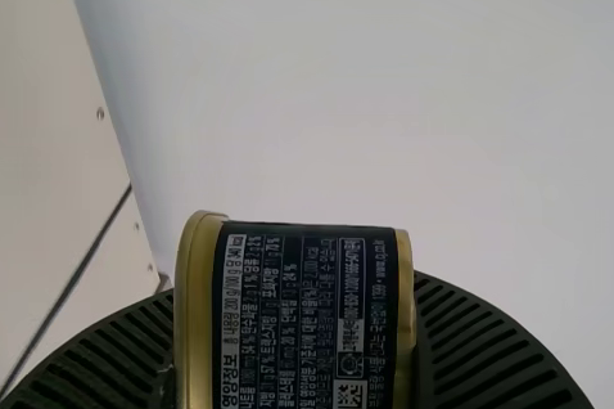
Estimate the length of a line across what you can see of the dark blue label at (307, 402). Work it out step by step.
True size: about 3.5 cm
Endpoints: (214, 401), (390, 403)
Size in the image = sqrt((390 - 214)^2 + (403 - 401)^2) = 176 px
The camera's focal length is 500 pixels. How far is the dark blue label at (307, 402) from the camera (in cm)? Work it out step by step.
Depth = focal length * true size / size in the image = 500 * 3.5 / 176 = 9.9 cm
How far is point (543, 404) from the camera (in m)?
0.09
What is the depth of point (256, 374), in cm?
10.0
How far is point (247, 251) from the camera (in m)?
0.10
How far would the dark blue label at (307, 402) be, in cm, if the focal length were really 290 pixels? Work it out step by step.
Depth = focal length * true size / size in the image = 290 * 3.5 / 176 = 5.8 cm
